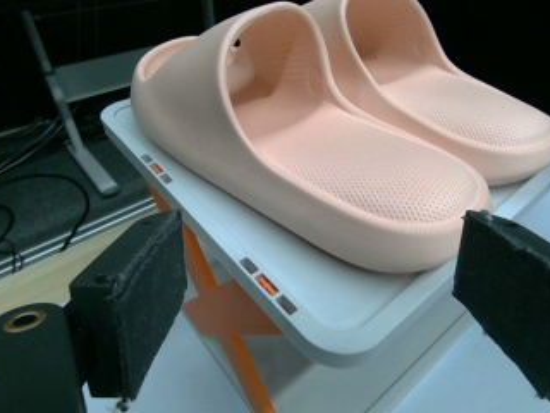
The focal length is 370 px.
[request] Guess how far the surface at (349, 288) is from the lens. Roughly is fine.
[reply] I'd say 16 centimetres.
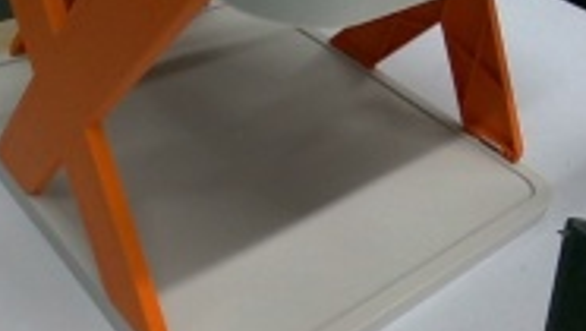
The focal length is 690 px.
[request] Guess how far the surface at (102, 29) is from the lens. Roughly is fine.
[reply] I'd say 20 centimetres.
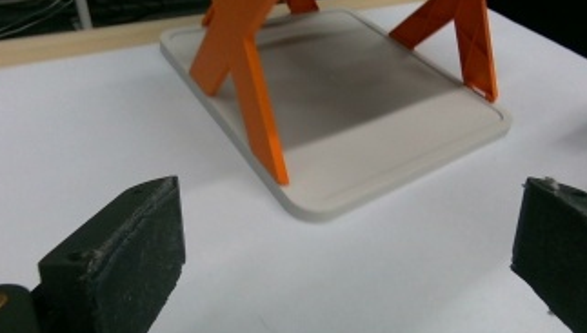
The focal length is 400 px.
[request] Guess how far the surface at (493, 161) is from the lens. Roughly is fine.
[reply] I'd say 32 centimetres.
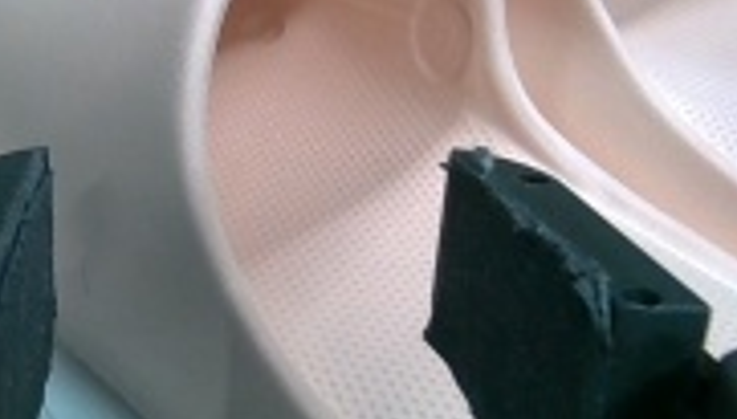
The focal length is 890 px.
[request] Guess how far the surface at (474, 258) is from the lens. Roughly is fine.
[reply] I'd say 10 centimetres.
